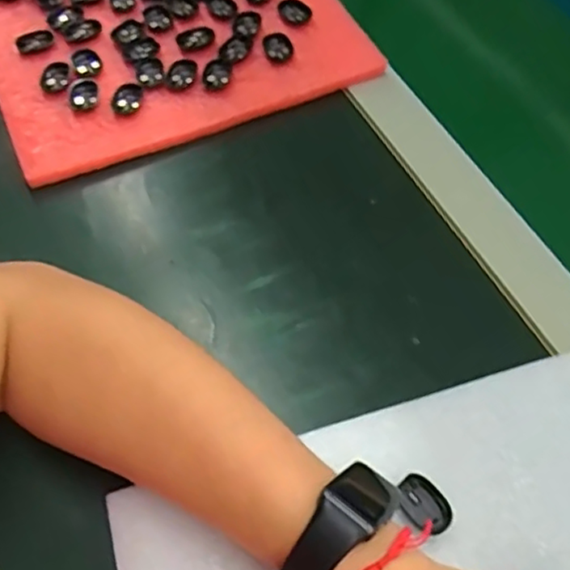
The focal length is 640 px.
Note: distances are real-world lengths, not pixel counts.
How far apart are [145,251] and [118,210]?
36mm

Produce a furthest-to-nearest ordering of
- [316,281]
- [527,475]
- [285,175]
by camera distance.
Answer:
[285,175]
[316,281]
[527,475]

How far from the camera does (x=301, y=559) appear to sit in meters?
0.23

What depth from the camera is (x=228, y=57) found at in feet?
1.50

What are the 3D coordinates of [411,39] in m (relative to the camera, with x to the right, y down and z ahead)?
(0.222, -0.430, 1.144)

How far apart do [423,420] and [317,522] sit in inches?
4.10

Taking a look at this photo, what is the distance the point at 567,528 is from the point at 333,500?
5.30 inches

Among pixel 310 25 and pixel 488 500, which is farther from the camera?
pixel 310 25

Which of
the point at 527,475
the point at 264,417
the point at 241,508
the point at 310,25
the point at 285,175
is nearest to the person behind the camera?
the point at 241,508

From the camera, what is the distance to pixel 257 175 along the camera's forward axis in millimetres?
412

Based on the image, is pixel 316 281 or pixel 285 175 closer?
pixel 316 281

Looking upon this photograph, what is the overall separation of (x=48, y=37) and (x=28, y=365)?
299 millimetres

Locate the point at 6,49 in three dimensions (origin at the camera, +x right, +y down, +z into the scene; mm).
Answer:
(-200, -169, 460)

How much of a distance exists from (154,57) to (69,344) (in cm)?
26.4

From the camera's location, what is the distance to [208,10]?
19.18 inches

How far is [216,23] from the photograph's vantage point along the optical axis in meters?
0.48

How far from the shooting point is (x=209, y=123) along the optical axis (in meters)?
0.43

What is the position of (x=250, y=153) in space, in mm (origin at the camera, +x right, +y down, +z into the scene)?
(-23, -86, 421)

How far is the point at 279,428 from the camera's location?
0.28 m

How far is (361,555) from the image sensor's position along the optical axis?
0.767 ft

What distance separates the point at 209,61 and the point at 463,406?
29.0cm

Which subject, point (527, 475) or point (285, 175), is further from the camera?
point (285, 175)

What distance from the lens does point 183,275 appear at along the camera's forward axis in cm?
37.7
